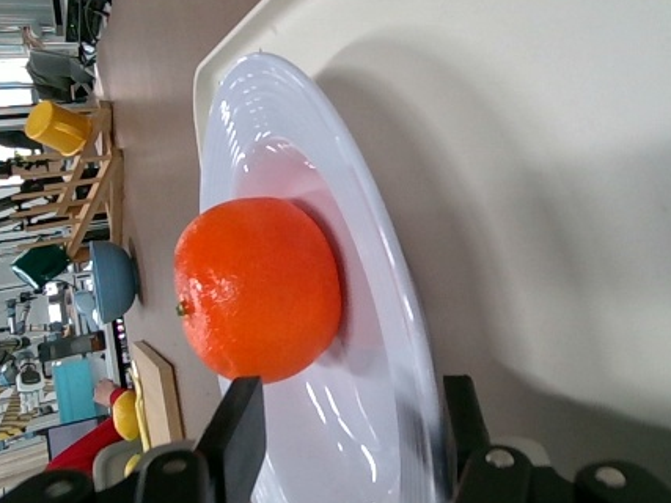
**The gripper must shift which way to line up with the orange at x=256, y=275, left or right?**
Left.

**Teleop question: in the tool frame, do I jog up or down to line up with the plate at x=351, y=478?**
Down.

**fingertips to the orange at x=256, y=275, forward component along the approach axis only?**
6.1 centimeters.

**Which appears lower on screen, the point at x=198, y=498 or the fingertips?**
The point at x=198, y=498.

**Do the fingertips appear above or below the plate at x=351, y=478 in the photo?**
Above.

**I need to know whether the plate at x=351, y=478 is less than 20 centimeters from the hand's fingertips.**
Yes.

